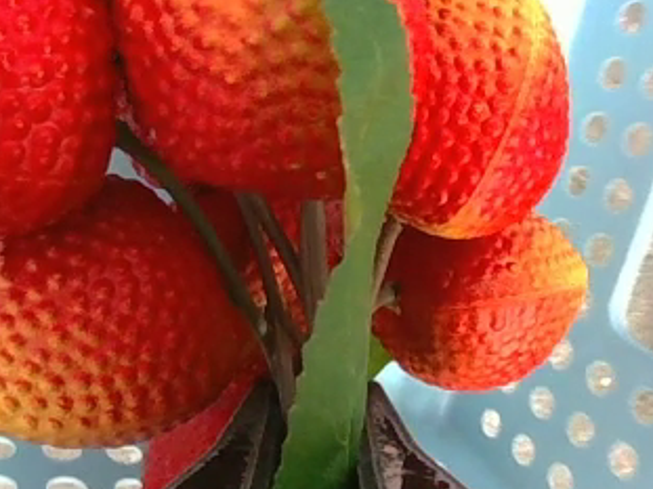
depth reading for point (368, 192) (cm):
9
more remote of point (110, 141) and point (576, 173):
point (576, 173)
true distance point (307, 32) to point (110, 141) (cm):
3
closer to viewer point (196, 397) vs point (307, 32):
point (307, 32)
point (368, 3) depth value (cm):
9
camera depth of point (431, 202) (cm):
11
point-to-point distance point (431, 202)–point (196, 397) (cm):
4
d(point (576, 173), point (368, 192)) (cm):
14
